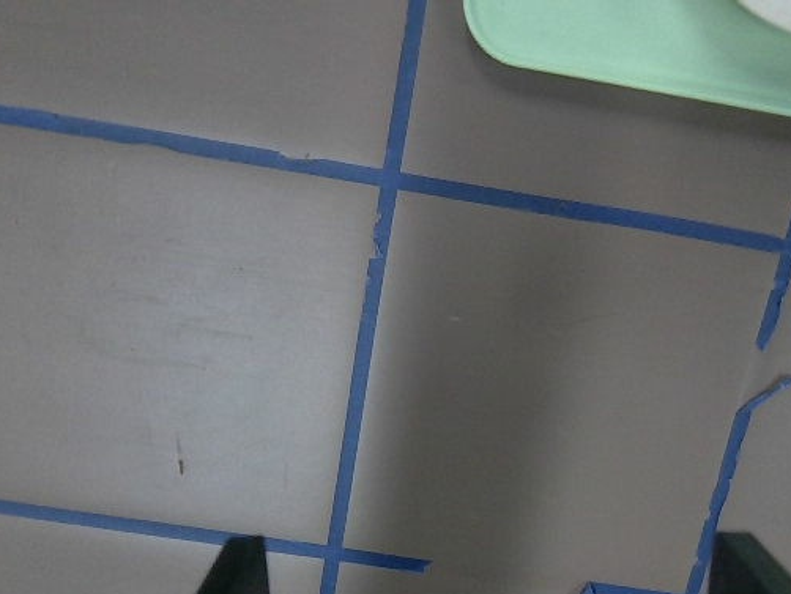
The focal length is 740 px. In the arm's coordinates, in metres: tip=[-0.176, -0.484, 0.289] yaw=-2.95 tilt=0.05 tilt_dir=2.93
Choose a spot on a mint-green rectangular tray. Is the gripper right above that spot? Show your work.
Mint-green rectangular tray: at (709, 51)
Going straight down, the gripper lands at: (443, 333)
Offset right in the image ≈ 0.146 m
Offset up in the image ≈ 0.153 m
Image right, in the arm's axes = (cos(yaw), sin(yaw)) = (cos(-2.95), sin(-2.95)) = (-0.982, -0.190)
Image up, in the arm's axes = (-sin(yaw), cos(yaw)) = (0.190, -0.982)
Move = offset right * image right + offset up * image up = 0.146 * (-0.982, -0.190) + 0.153 * (0.190, -0.982) = (-0.114, -0.178) m
Target = tip + move = (-0.176, -0.484) + (-0.114, -0.178) = (-0.290, -0.662) m
Distance to move = sqrt((-0.114)^2 + (-0.178)^2) = 0.211 m
Lined up (within 0.02 m)? 0.211 >= 0.02, so no
